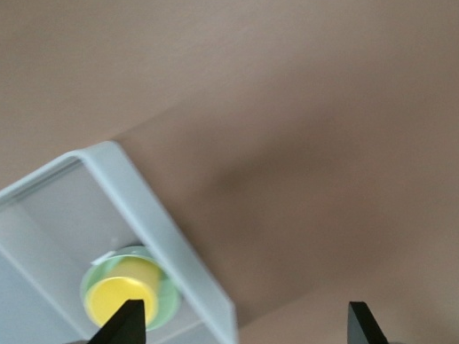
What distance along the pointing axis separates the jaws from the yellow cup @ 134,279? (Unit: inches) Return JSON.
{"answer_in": 8.9}

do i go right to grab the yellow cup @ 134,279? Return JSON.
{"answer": false}

